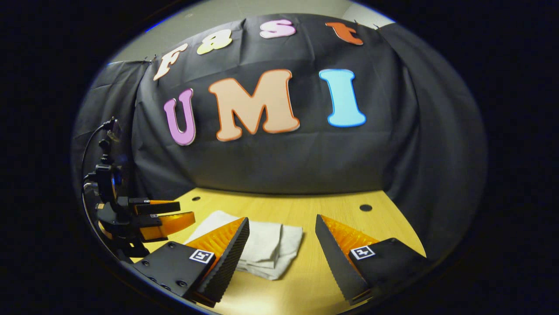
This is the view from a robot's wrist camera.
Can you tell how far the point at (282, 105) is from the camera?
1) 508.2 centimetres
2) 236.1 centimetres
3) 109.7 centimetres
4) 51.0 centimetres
4
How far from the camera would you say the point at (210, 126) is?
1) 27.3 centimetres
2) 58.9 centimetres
2
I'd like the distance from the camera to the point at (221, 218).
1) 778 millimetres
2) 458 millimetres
2
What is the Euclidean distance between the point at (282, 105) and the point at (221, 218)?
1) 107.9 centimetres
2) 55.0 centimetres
2
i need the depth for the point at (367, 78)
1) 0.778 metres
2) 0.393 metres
2
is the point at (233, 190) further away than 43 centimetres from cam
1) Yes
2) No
1
